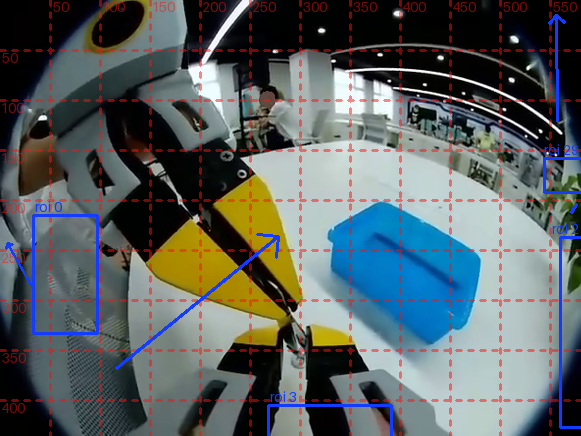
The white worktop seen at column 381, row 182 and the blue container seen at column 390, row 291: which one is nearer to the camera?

The blue container

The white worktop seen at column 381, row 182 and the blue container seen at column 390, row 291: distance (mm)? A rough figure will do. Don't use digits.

Three hundred seventy-seven millimetres

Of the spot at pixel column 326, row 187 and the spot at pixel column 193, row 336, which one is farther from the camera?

The spot at pixel column 326, row 187

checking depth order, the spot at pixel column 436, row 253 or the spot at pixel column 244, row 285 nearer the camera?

The spot at pixel column 244, row 285

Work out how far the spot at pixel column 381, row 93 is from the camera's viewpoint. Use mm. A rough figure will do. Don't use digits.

Three thousand nine hundred ninety-four millimetres

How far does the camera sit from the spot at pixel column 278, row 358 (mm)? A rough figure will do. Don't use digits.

Sixty-eight millimetres

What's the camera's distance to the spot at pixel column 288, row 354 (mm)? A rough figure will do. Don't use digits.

One hundred forty-five millimetres

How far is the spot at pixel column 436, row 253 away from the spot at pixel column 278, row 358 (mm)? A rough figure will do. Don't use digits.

Two hundred thirty-six millimetres

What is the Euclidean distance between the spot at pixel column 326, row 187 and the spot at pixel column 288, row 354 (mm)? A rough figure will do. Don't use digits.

Three hundred fifty-eight millimetres

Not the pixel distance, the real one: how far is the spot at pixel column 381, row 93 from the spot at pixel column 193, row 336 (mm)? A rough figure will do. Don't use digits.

Six thousand one hundred sixty-one millimetres

